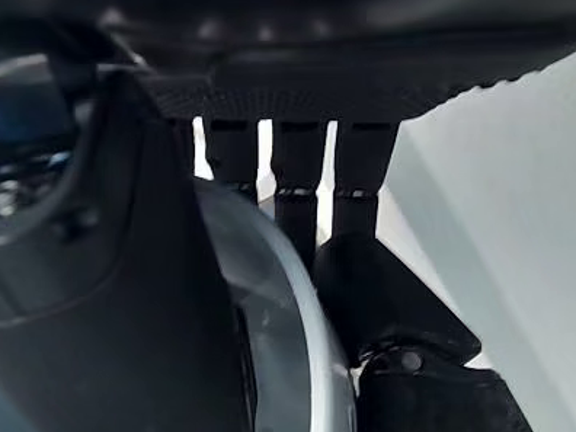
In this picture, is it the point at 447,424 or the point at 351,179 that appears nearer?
the point at 447,424

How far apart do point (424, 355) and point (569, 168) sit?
0.326m

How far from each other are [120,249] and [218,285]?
2.5 centimetres

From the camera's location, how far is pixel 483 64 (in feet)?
0.191

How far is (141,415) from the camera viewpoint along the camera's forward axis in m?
0.063

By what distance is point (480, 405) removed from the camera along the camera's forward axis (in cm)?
10.6

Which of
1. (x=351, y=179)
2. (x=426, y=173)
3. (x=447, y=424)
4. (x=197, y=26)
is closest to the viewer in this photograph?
(x=197, y=26)

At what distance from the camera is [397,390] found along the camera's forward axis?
102mm

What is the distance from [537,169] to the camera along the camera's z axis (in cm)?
35.1

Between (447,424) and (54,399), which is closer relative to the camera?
(54,399)

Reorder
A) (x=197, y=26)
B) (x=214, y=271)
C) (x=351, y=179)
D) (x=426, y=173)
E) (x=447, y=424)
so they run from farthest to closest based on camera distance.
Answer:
(x=426, y=173) > (x=351, y=179) > (x=447, y=424) > (x=214, y=271) > (x=197, y=26)

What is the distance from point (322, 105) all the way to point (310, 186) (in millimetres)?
61

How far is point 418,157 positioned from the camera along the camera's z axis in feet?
1.058

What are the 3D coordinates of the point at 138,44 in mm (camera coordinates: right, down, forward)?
(-17, -19, 48)

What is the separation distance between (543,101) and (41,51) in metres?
0.391

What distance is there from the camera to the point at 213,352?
0.069 meters

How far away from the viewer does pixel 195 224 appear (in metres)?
0.064

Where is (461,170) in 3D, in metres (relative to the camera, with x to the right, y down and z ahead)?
(0.129, -0.034, 0.331)

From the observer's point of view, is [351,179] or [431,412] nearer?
[431,412]

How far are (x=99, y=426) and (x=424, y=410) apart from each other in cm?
7.0

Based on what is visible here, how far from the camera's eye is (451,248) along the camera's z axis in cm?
33.3

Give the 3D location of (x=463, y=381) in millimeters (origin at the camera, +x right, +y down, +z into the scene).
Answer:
(41, 39, 107)

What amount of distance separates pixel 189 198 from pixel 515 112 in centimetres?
35.2
